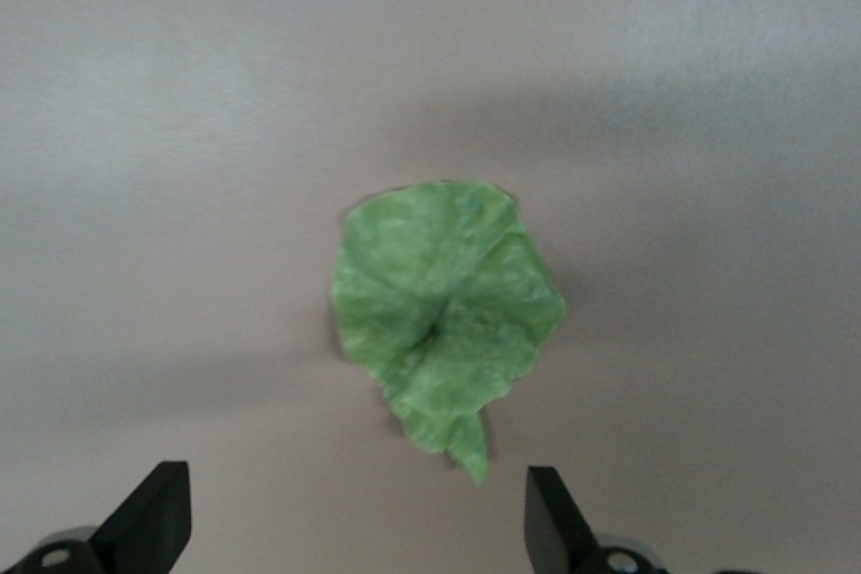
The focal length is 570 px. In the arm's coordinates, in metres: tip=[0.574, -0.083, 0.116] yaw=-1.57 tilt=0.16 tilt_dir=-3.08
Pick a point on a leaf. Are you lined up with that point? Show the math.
Leaf: at (447, 301)
Going straight down, the gripper lands at: (371, 350)
Gap right in the image: about 0.036 m
Gap up in the image: about 0.024 m
Image right, in the arm's axes = (cos(yaw), sin(yaw)) = (cos(-1.57), sin(-1.57)) = (0.001, -1.000)
Image up, in the arm's axes = (-sin(yaw), cos(yaw)) = (1.000, 0.001)
Move = gap right * image right + gap up * image up = 0.036 * (0.001, -1.000) + 0.024 * (1.000, 0.001) = (0.024, -0.036) m
Goal = tip + move = (0.574, -0.083) + (0.024, -0.036) = (0.598, -0.119) m
Length of the move = sqrt(0.024^2 + (-0.036)^2) = 0.043 m
Lined up (within 0.02 m)? 0.043 >= 0.02, so no
